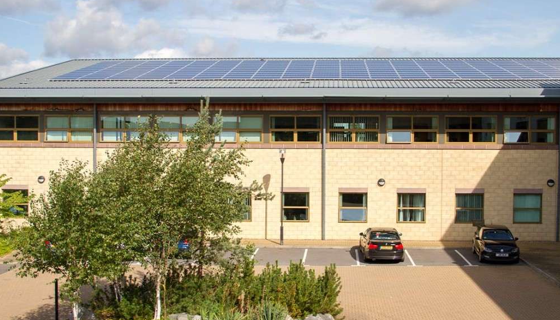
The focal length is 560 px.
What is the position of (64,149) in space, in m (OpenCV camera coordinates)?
(-10.86, -0.54, 28.60)

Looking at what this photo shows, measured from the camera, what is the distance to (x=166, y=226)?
13.8 meters

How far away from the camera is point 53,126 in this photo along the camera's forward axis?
1135 inches

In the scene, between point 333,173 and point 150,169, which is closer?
point 150,169

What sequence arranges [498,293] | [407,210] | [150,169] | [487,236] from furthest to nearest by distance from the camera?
[407,210] > [487,236] > [498,293] > [150,169]

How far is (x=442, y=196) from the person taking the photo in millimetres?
27346

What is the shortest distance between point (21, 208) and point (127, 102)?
25.9 ft

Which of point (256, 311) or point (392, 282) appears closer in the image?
point (256, 311)

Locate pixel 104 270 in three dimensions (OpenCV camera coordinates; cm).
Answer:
(-382, 240, 1234)

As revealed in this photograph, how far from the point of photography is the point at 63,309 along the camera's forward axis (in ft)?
56.2

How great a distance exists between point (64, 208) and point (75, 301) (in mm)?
2067

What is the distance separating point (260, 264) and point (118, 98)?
1119 centimetres

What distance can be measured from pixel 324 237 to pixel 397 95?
774 centimetres

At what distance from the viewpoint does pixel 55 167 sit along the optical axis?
28505mm

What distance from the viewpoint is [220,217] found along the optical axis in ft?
46.5

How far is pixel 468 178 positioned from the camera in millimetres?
27184

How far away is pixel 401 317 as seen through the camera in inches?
629

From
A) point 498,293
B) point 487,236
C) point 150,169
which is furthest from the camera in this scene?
point 487,236

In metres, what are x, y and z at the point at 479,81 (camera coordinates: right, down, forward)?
(10.16, -3.97, 28.27)

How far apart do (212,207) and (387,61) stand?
2527 cm

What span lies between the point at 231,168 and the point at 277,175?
13.0 m

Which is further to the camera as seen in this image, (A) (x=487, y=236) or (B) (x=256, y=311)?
(A) (x=487, y=236)

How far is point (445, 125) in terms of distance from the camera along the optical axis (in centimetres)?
2736
